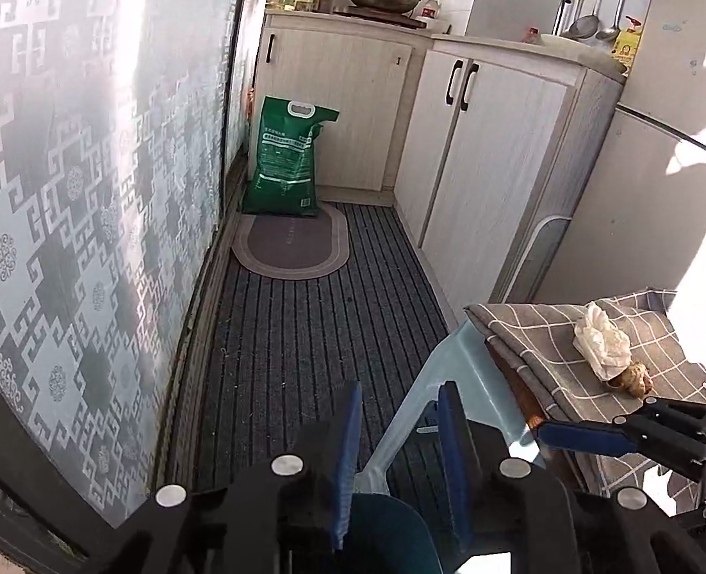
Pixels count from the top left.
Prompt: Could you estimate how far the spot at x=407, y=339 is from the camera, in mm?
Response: 969 mm

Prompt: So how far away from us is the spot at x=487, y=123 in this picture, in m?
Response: 0.810 m

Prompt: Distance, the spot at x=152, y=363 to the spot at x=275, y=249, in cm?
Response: 73.9 cm

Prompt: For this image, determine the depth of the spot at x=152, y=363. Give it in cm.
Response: 50.4 cm

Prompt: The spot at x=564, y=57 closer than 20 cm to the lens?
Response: no

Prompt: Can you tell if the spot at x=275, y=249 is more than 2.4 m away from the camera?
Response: no

